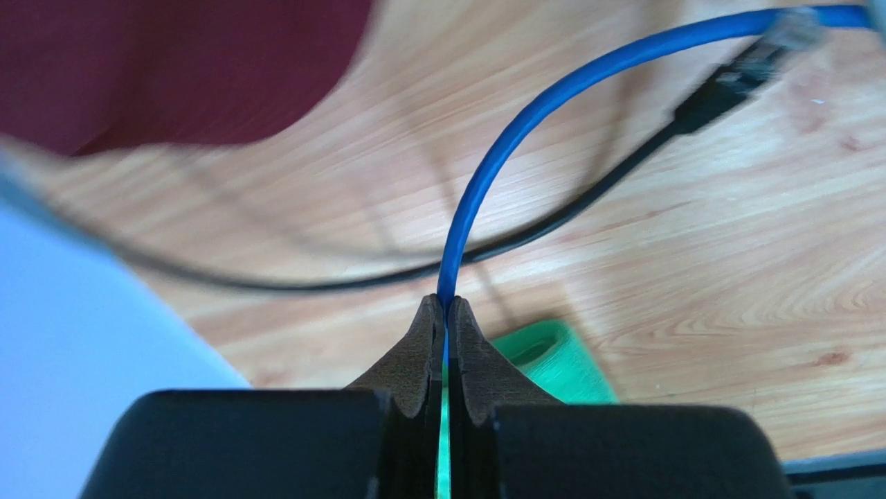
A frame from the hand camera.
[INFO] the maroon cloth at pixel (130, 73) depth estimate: 16.3 cm
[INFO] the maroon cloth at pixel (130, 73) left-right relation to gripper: Left
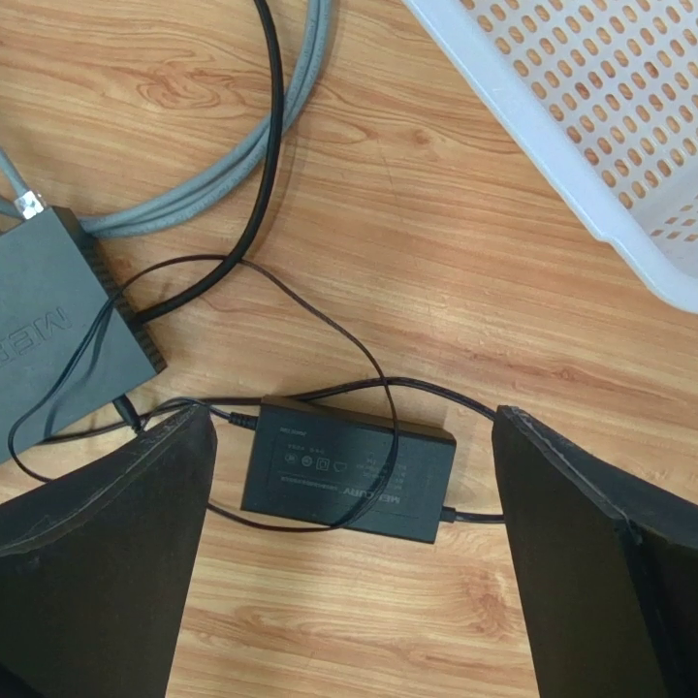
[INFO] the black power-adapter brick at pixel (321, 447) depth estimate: 32.2 cm
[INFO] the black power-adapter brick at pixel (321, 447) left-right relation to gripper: Left
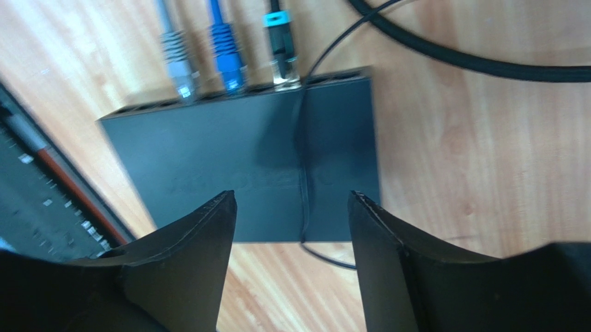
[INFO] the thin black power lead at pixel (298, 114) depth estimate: 14.7 cm
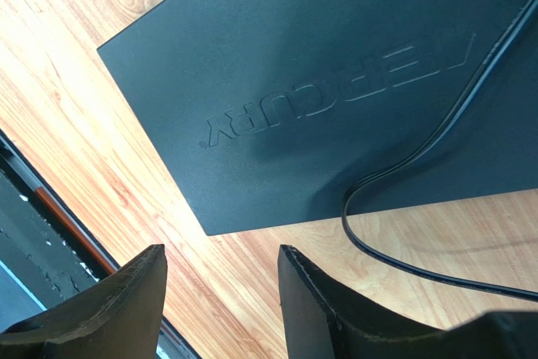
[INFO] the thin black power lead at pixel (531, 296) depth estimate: 15.6 cm
